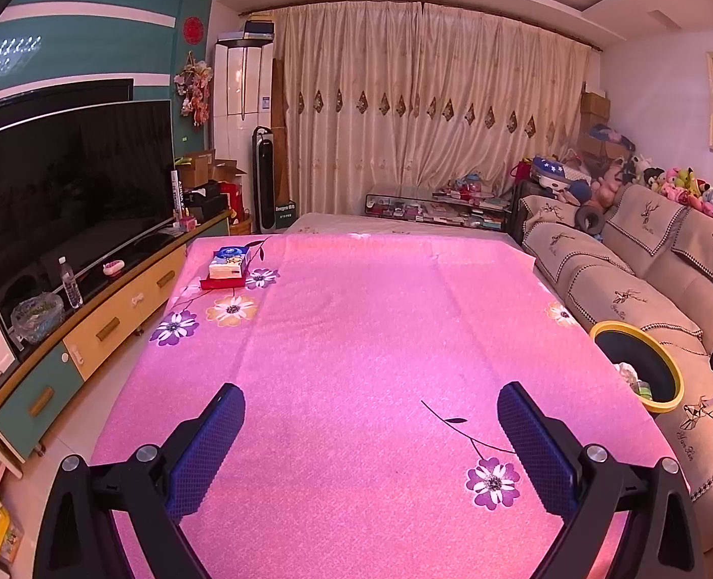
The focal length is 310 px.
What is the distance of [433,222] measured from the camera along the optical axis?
251.5 centimetres

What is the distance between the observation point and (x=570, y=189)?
1.879 m

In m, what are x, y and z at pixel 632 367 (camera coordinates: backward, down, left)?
(-0.406, 0.142, -0.525)

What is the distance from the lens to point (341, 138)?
8.748 ft

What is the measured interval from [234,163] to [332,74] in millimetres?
1241

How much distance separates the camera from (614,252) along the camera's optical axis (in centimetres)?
157.7

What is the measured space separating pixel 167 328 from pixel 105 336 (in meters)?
1.244

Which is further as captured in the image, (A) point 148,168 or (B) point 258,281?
(A) point 148,168

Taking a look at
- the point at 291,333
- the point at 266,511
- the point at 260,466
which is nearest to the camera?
the point at 266,511

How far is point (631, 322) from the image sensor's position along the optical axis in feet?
2.772

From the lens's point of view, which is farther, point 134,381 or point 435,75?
point 435,75

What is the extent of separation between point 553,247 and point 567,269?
0.248m

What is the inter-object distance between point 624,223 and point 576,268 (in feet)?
2.598

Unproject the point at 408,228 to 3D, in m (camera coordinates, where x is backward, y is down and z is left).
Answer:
(-2.392, -0.484, -0.408)

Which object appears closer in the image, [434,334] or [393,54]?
[434,334]

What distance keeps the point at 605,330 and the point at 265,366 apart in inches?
22.16

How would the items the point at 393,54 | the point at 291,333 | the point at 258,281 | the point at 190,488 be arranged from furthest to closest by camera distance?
the point at 393,54, the point at 258,281, the point at 291,333, the point at 190,488

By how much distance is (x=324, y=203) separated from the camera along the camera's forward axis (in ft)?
9.719

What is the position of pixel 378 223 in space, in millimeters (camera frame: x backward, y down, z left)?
(-2505, -540, -173)

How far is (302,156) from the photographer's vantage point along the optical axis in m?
2.775

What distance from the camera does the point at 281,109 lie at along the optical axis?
2548 millimetres

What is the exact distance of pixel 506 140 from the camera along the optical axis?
2405 millimetres

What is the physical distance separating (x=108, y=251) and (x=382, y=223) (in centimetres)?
198.6
